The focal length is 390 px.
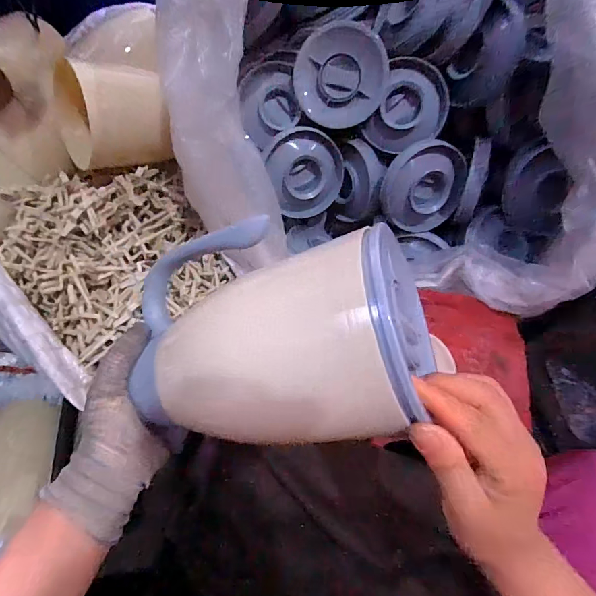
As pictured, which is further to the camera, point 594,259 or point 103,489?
point 594,259

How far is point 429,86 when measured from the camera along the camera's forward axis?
0.583m

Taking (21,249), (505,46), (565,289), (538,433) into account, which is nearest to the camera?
(565,289)

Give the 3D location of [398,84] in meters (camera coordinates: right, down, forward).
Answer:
(0.150, -0.320, 0.584)

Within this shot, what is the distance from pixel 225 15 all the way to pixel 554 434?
917 millimetres

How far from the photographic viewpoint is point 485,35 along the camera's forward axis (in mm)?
532

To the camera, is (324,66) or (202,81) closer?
(202,81)

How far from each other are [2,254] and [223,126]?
40.2cm

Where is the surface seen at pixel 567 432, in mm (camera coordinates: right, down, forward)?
(536, 268, 775)

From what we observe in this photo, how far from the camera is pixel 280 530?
1.312 feet

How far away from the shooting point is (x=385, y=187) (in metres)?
0.599

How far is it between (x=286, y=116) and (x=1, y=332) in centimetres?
51.1

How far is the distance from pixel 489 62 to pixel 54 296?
0.724 m

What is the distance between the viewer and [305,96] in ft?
1.912

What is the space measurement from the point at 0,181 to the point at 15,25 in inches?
10.67

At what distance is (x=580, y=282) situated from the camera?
45.5 centimetres

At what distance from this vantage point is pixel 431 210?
1.995 feet

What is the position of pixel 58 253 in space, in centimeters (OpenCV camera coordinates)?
(-34.8, -6.4, 56.6)

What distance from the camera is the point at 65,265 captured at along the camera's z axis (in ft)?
1.847

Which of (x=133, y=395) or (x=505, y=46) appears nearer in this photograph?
(x=133, y=395)

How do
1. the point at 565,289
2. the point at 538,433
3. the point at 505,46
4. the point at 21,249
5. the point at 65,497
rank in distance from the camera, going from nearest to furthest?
the point at 65,497
the point at 565,289
the point at 505,46
the point at 21,249
the point at 538,433

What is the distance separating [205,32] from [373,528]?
1.761 ft

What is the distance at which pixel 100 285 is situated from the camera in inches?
22.98
